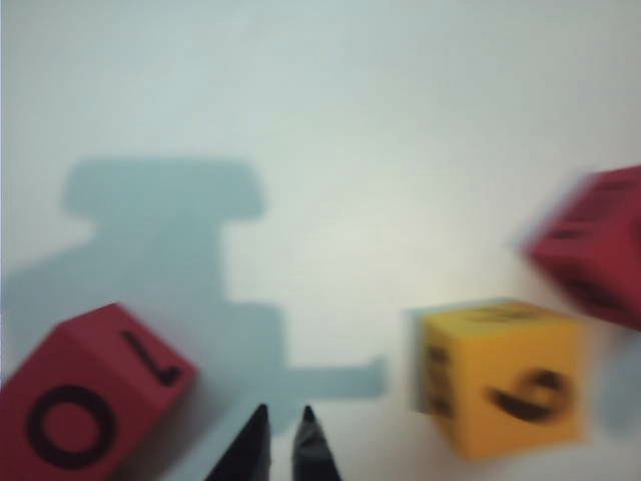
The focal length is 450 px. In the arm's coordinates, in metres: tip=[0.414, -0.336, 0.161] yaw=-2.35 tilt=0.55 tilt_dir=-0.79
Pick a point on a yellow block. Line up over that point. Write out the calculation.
Yellow block: at (507, 372)
Where the gripper would land: (306, 331)
Gap right in the picture: about 0.076 m
Gap up in the picture: about -0.005 m
Picture right, in the arm's axes = (cos(yaw), sin(yaw)) = (cos(-2.35), sin(-2.35)) = (-0.703, -0.711)
Picture up, in the arm's axes = (-sin(yaw), cos(yaw)) = (0.711, -0.703)
Move = gap right * picture right + gap up * picture up = 0.076 * (-0.703, -0.711) + (-0.005) * (0.711, -0.703) = (-0.057, -0.051) m
New position = tip + move = (0.414, -0.336) + (-0.057, -0.051) = (0.357, -0.387) m
Distance to move = sqrt((-0.057)^2 + (-0.051)^2) = 0.076 m
Lined up already (within 0.02 m)? 0.076 >= 0.02, so no
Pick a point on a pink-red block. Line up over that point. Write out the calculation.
Pink-red block: at (90, 396)
Where the gripper would land: (306, 331)
Gap right in the picture: about -0.074 m
Gap up in the picture: about -0.017 m
Picture right, in the arm's axes = (cos(yaw), sin(yaw)) = (cos(-2.35), sin(-2.35)) = (-0.703, -0.711)
Picture up, in the arm's axes = (-sin(yaw), cos(yaw)) = (0.711, -0.703)
Move = gap right * picture right + gap up * picture up = -0.074 * (-0.703, -0.711) + (-0.017) * (0.711, -0.703) = (0.040, 0.065) m
New position = tip + move = (0.414, -0.336) + (0.040, 0.065) = (0.454, -0.271) m
Distance to move = sqrt(0.040^2 + 0.065^2) = 0.076 m
Lined up already (within 0.02 m)? 0.076 >= 0.02, so no
